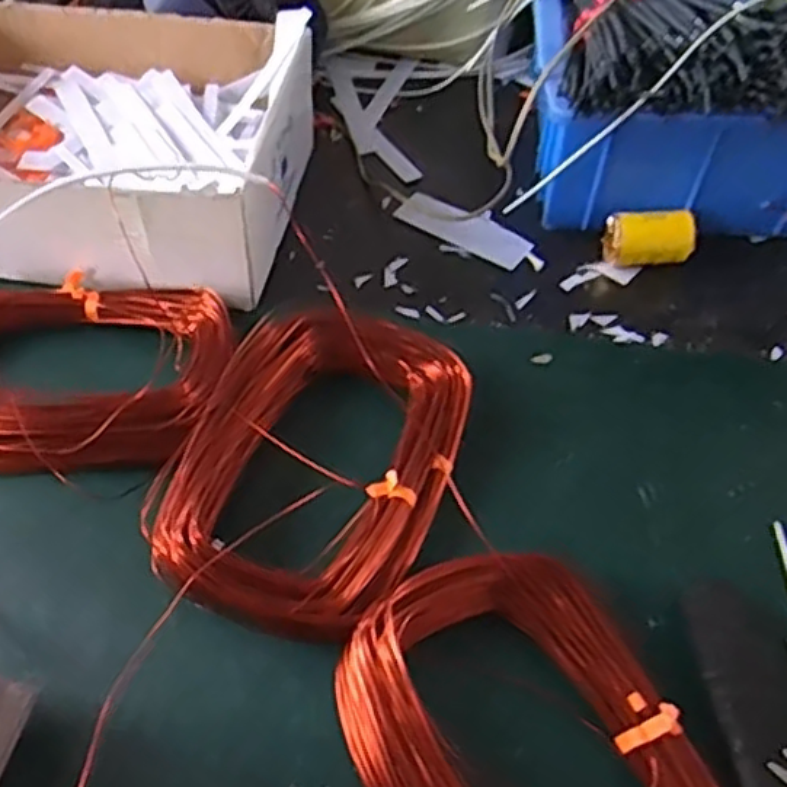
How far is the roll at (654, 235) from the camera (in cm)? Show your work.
Endpoints: (601, 240), (696, 237)
Actual size ~ 5.6 cm
Apparent size = sqrt((696 - 601)**2 + (240 - 237)**2) = 95 px
Focal length ~ 830 px
Distance from the camera = focal length * actual size / apparent size = 830 * 5.6 / 95 = 48.9 cm
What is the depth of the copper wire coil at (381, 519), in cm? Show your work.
Endpoints: (379, 318), (248, 623)
Actual size ~ 16.2 cm
Apparent size = sqrt((379 - 248)**2 + (623 - 318)**2) = 332 px
Distance from the camera = focal length * actual size / apparent size = 830 * 16.2 / 332 = 40.5 cm
